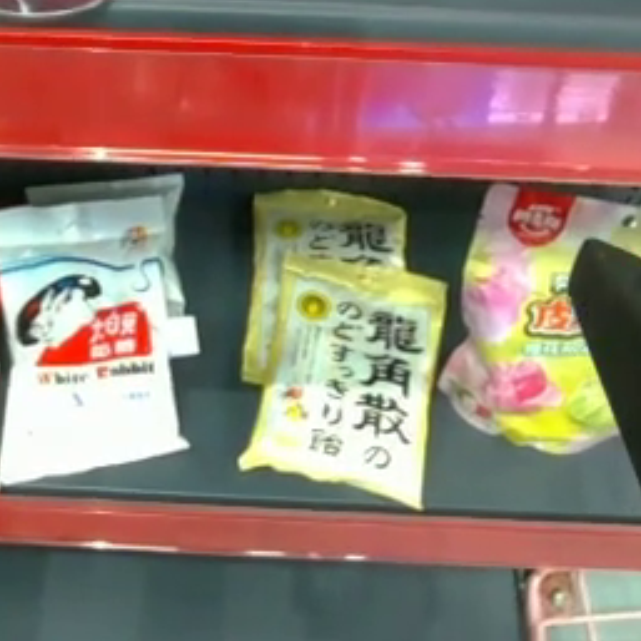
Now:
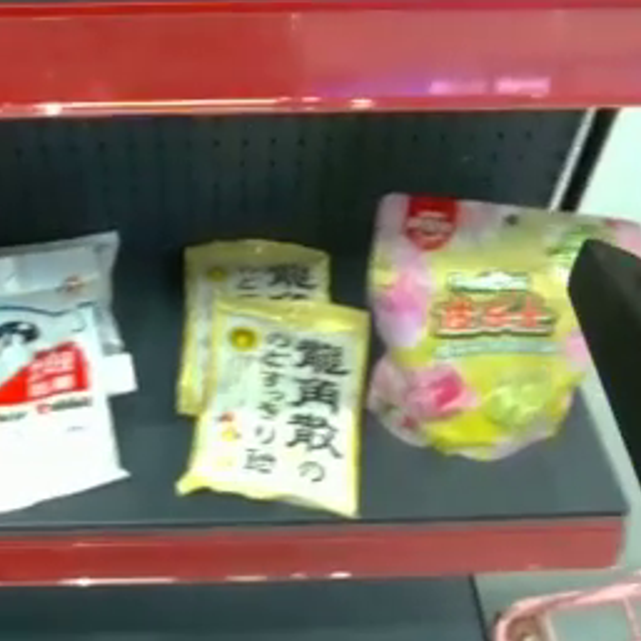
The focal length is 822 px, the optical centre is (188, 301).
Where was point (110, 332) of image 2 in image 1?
[173, 288]
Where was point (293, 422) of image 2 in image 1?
[361, 403]
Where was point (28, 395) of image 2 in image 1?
[89, 356]
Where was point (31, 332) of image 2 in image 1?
[92, 288]
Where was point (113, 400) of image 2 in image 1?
[174, 363]
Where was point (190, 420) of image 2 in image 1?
[254, 389]
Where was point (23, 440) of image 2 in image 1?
[83, 404]
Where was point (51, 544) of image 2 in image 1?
[109, 510]
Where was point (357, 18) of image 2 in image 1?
[549, 75]
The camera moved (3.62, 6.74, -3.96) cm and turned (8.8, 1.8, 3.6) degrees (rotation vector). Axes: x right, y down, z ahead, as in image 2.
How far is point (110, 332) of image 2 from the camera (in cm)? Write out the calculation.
Same point in image 1: (173, 288)
Lens distortion: small
Corrected for the turn = (173, 288) rotated by (-8.8, -1.8, -3.6) degrees = (150, 417)
Disparity in y = 417 − 332 = 85 px
Pixels from centre = 417 − 301 = 116 px
Depth = (focal length × move down − pixels from centre × move ahead) ÷ disparity = (822 × 6.74 − 116 × (-3.96)) ÷ 85 = (5540.28 − (-459.36)) ÷ 85 = 5999.64 ÷ 85 = 70.6 cm
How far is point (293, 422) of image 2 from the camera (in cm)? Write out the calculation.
Same point in image 1: (361, 403)
Lens distortion: small
Corrected for the turn = (361, 403) rotated by (-8.8, -1.8, -3.6) degrees = (349, 523)
Disparity in y = 523 − 422 = 101 px
Pixels from centre = 523 − 301 = 222 px
Depth = (focal length × move down − pixels from centre × move ahead) ÷ disparity = (822 × 6.74 − 222 × (-3.96)) ÷ 101 = (5540.28 − (-879.12)) ÷ 101 = 6419.4 ÷ 101 = 63.6 cm
